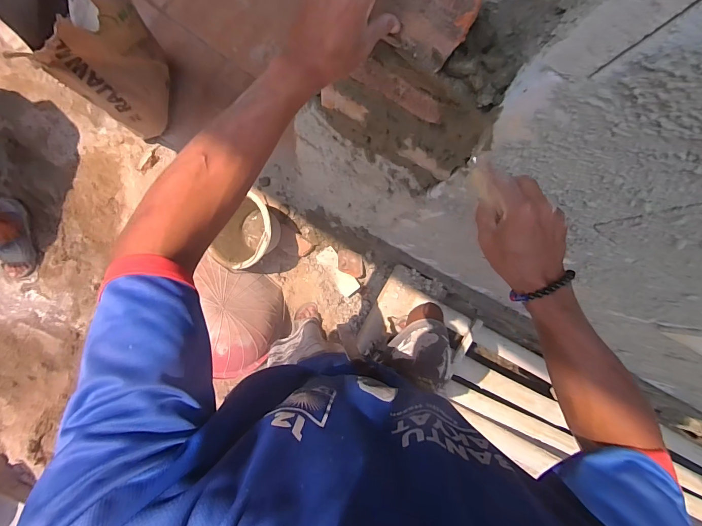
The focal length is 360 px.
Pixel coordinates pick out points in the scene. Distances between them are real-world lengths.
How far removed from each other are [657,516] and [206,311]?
3.304ft

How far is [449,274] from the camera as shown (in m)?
1.26

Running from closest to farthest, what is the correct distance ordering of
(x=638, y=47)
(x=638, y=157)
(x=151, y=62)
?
(x=638, y=47) < (x=638, y=157) < (x=151, y=62)

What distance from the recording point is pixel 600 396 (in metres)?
0.36

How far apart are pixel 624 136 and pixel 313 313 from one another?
44.56 inches

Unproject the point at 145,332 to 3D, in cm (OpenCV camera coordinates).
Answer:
(-15.5, 5.3, 27.1)

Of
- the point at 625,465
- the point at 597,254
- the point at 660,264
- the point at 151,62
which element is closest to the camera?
the point at 625,465

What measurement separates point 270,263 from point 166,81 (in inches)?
27.10

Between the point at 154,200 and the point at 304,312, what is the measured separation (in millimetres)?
1062

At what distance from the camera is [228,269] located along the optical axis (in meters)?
1.17

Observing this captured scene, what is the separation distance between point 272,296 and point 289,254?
0.626 feet

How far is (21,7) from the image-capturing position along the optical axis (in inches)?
34.86

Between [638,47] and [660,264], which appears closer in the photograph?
[638,47]

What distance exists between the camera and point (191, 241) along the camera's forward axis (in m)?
0.33

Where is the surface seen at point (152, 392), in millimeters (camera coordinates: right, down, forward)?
(-138, 91, 250)

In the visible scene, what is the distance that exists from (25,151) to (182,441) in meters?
1.61

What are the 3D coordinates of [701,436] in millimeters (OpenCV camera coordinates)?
(1740, 860, 1780)

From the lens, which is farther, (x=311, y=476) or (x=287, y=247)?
(x=287, y=247)

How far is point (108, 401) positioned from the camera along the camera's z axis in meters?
0.24

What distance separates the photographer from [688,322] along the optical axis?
2.243 feet

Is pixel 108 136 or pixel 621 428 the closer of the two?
pixel 621 428

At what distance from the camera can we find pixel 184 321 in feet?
0.96

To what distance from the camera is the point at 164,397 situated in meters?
0.25
